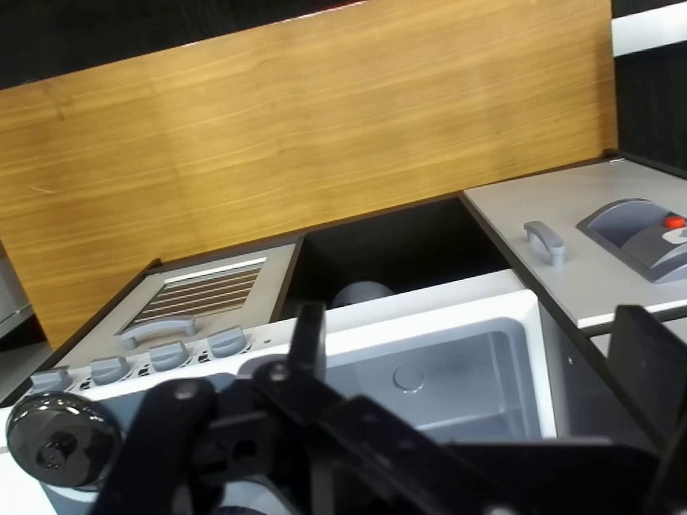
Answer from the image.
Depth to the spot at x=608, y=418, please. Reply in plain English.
Looks like 16.3 inches.
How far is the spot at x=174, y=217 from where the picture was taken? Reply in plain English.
About 41.5 inches.
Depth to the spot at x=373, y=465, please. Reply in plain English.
The spot at x=373, y=465 sits about 3.2 inches away.
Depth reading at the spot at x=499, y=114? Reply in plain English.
Estimated at 39.1 inches.
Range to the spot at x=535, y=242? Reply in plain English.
25.2 inches from the camera.
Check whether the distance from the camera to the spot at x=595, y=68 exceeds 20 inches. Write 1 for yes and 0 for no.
1
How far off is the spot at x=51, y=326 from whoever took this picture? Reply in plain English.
44.5 inches, roughly.
